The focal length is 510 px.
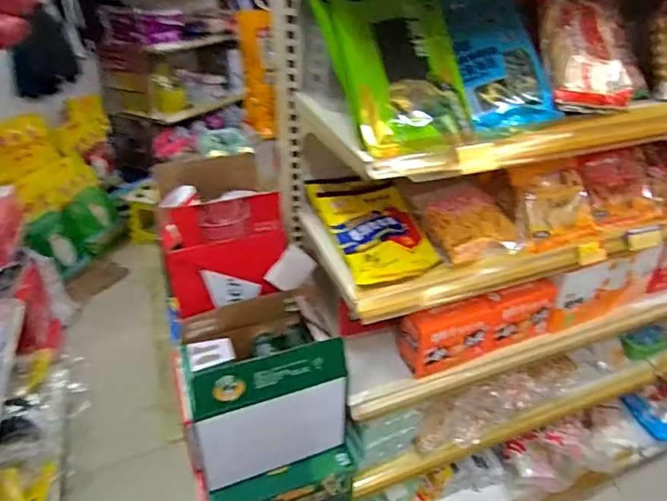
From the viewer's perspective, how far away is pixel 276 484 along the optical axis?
3.195ft

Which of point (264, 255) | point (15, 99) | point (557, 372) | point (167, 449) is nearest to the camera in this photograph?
point (264, 255)

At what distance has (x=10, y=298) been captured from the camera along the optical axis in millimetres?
1485

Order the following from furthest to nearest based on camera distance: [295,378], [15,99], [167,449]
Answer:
[15,99], [167,449], [295,378]

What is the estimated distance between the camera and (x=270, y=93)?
99.0cm

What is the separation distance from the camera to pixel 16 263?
1626mm

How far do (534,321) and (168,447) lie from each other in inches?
46.00

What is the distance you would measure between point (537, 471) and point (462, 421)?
355mm

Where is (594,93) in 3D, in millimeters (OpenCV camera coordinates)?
(404, -244, 754)

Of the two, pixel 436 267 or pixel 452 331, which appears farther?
pixel 452 331

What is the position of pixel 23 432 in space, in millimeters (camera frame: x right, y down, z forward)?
(-821, 480, 1418)

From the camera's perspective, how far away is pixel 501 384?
113.8 centimetres

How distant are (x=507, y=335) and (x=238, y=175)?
26.17 inches

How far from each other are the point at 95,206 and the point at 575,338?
82.34 inches

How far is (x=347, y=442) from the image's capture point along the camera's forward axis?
104.8cm

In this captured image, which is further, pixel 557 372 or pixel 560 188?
pixel 557 372

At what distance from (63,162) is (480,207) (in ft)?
7.456

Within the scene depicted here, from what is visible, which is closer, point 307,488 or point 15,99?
point 307,488

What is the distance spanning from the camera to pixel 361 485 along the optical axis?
110.0cm

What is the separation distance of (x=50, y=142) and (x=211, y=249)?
6.240 ft

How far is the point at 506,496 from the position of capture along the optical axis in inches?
51.71

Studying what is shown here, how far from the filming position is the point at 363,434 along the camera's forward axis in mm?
1058

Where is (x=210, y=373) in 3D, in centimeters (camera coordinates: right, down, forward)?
(-19.2, 19.2, 82.2)
